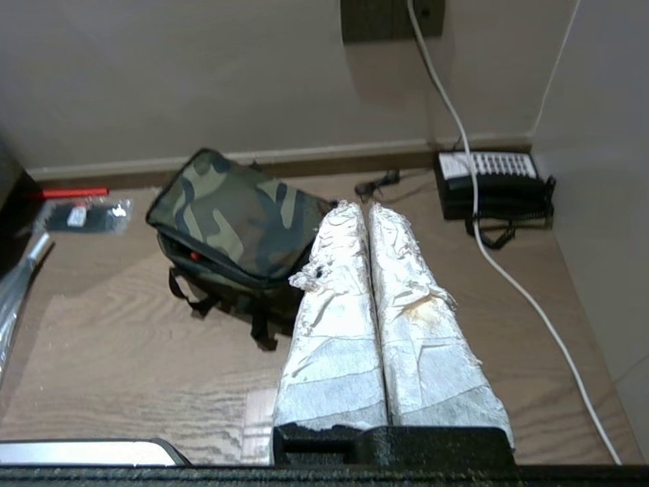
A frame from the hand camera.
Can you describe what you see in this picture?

Two gripper fingers wrapped in worn, pale tape reach out over a wood-look floor, with a camouflage bag, a corded telephone, a white cable and a few other items lying near the wall.

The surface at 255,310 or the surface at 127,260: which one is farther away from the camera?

the surface at 127,260

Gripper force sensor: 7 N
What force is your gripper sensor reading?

The gripper force sensor reads 7 N.

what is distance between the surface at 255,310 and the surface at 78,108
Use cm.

56.1 cm

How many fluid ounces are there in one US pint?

There are 16 US fluid ounces in one US pint.

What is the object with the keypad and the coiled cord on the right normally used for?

It is a telephone, used for making and receiving calls.

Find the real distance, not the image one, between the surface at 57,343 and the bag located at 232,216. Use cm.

43.7 cm

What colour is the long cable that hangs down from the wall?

The cable is white.

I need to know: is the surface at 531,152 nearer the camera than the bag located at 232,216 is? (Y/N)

N

